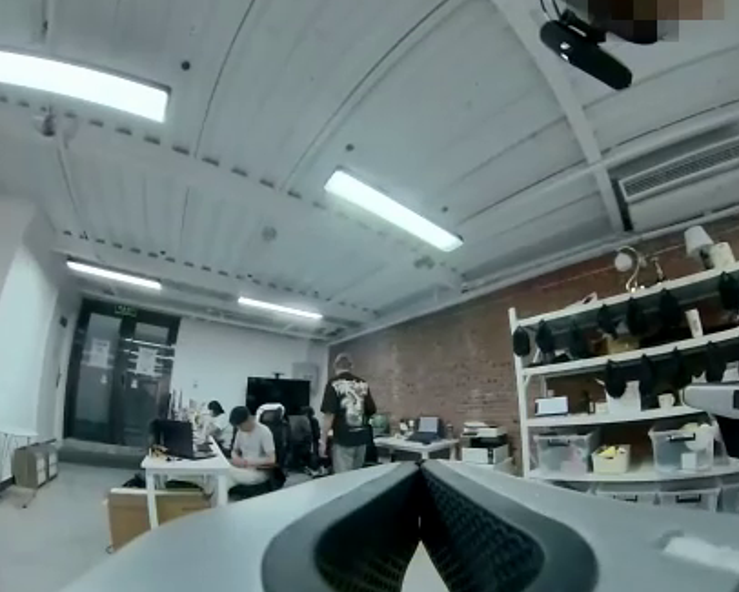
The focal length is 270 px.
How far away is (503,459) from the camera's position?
2241 mm

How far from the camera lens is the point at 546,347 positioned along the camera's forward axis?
1.897 meters

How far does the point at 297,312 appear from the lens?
4.042m

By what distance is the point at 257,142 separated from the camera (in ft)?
6.174

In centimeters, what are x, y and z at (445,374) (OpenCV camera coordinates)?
(99.9, 105.5, 349.2)

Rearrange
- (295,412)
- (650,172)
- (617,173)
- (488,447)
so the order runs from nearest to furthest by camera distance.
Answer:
(650,172)
(617,173)
(488,447)
(295,412)

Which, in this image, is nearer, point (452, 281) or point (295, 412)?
point (452, 281)

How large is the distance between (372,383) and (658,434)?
4138mm

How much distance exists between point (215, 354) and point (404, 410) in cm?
333.9

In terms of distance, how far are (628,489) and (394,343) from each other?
3.704 metres

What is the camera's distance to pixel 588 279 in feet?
7.420

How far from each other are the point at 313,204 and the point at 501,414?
294.3 centimetres

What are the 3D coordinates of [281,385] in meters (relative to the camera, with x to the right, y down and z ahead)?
(-1.705, 1.654, 5.051)

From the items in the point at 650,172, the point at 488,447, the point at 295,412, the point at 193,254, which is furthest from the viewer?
the point at 295,412

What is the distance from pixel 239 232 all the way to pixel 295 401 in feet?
11.379

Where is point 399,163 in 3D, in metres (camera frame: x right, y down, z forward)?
(0.204, -1.022, 2.017)

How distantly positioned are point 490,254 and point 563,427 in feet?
6.840

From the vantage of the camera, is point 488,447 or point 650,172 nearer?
point 650,172

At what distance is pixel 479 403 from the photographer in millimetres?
2949

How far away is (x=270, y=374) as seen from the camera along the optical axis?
4.955m

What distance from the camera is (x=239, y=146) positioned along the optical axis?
1897 millimetres

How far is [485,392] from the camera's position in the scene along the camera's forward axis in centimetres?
292.9

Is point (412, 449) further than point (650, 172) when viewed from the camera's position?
Yes
